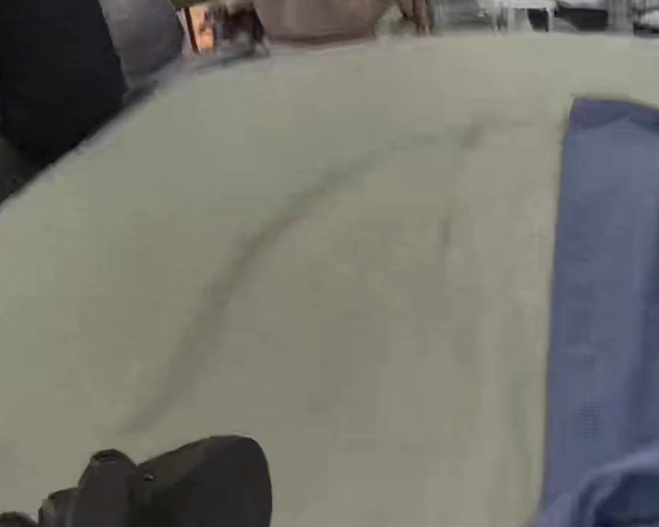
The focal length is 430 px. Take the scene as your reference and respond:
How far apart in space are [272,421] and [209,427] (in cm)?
3.5

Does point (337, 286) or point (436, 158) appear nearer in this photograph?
point (337, 286)

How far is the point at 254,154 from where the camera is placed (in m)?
0.478

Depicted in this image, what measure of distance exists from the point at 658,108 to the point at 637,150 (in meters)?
0.108

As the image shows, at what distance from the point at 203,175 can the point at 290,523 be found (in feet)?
1.277

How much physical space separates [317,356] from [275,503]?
7.9 cm

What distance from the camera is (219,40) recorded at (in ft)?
6.038

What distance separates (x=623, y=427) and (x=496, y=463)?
5.7 centimetres

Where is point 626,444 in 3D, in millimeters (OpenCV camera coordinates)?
(114, 77, 133)

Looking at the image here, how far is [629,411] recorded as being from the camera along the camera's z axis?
0.142m

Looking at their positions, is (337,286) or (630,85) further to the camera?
(630,85)

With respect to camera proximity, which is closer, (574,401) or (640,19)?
(574,401)

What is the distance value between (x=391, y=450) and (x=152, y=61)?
2.062 metres

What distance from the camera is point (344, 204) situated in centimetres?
33.6

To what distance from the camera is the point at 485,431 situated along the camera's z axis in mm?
162

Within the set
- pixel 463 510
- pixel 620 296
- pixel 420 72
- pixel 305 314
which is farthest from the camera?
pixel 420 72

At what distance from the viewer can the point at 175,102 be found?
886 mm

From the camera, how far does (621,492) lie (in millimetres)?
117

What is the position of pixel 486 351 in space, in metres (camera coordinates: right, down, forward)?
(0.074, 0.043, 0.193)

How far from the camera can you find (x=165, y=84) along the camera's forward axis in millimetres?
1458

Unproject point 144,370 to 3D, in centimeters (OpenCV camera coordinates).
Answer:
(-11.8, 6.3, 25.2)

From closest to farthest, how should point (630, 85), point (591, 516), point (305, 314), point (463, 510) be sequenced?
point (591, 516) → point (463, 510) → point (305, 314) → point (630, 85)

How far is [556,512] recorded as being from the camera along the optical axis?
0.403 ft
